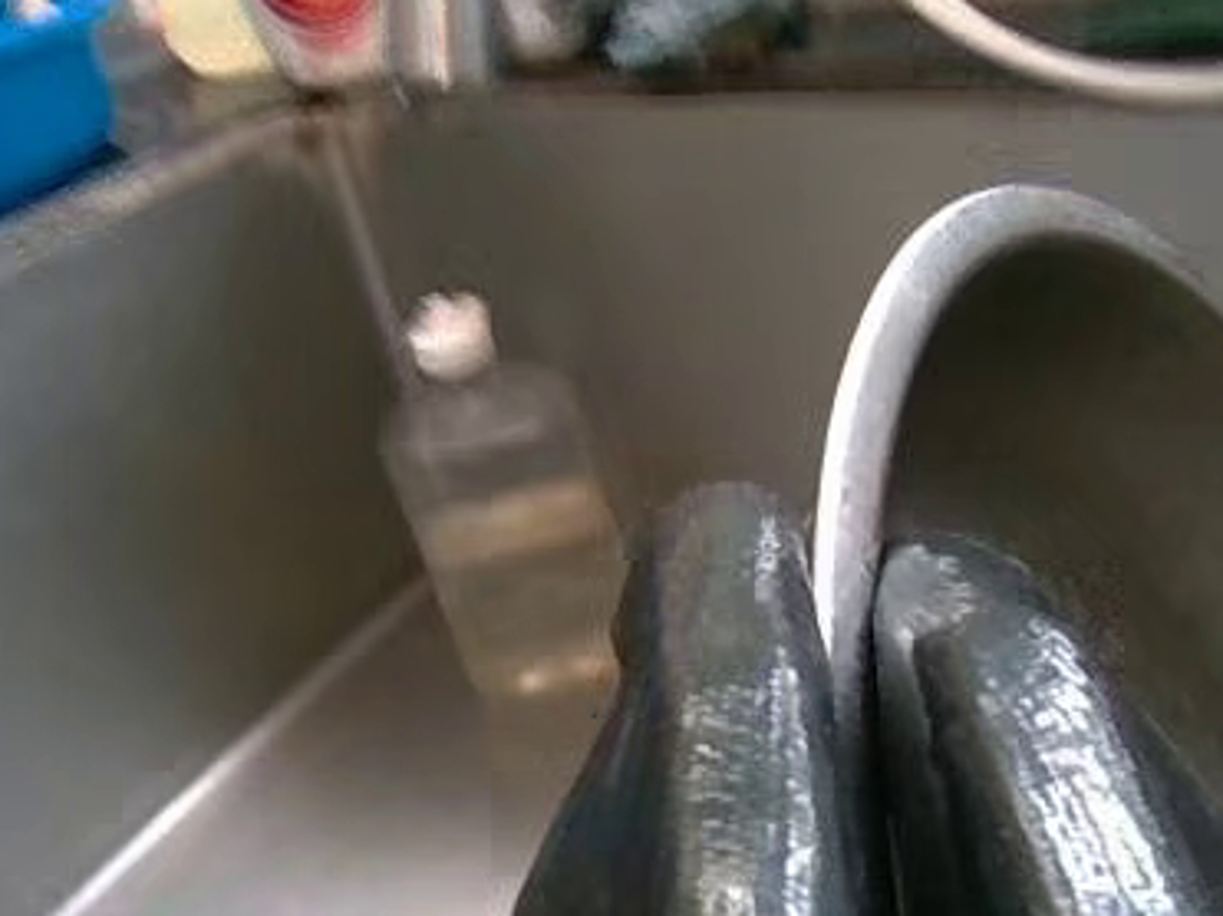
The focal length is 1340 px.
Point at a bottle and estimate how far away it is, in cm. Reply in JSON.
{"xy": [486, 446], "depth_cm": 49.4}
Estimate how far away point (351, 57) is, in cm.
50.9
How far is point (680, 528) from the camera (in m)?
0.09
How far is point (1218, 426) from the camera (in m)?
0.18
